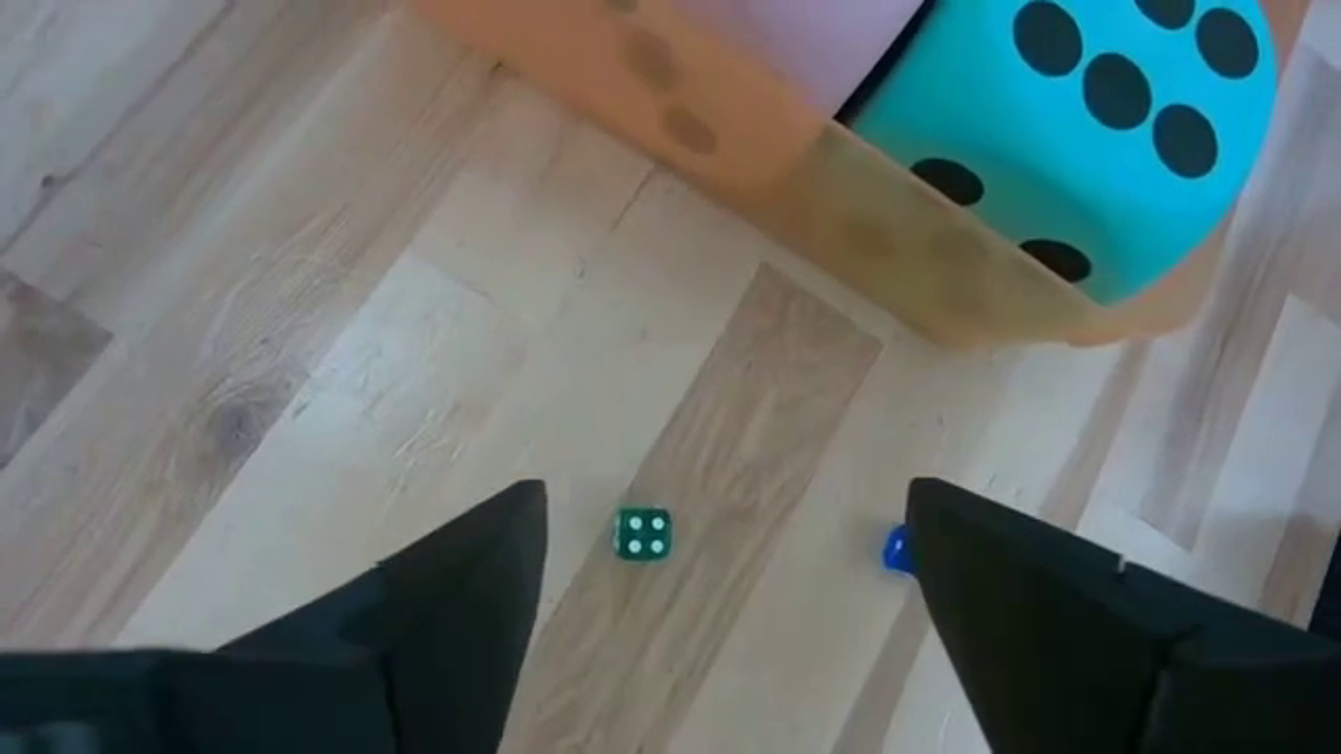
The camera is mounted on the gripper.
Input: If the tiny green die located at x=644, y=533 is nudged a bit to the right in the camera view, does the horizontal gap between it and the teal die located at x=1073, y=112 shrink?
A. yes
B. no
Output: A.
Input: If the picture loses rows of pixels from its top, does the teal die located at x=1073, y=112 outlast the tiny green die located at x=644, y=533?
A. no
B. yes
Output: A.
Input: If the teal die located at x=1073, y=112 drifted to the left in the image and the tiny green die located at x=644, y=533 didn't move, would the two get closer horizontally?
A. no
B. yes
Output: B.
